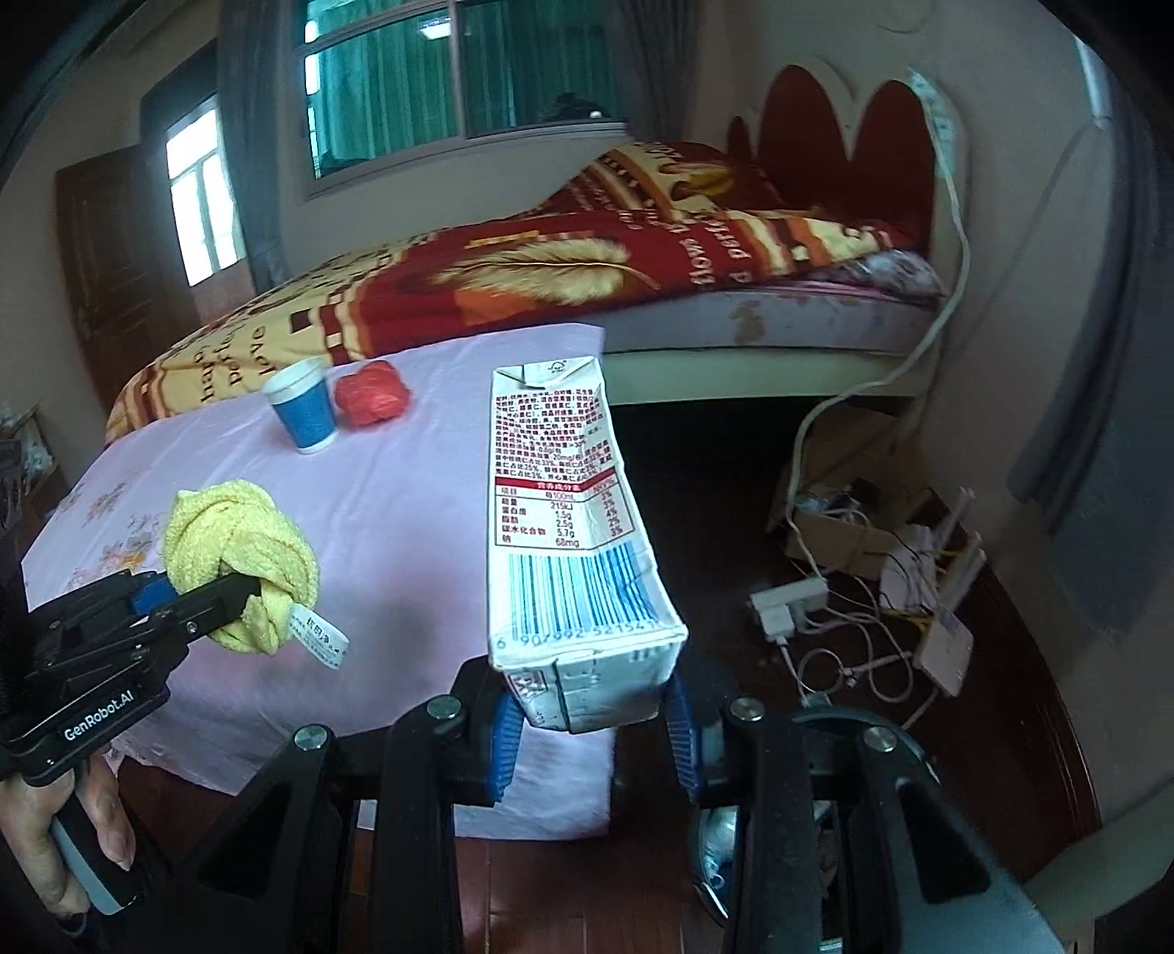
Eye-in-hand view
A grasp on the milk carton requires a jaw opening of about 4 cm.
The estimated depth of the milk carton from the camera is 10 cm.
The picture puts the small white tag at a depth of 16 cm.
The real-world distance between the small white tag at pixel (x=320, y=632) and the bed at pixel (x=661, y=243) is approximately 68 cm.
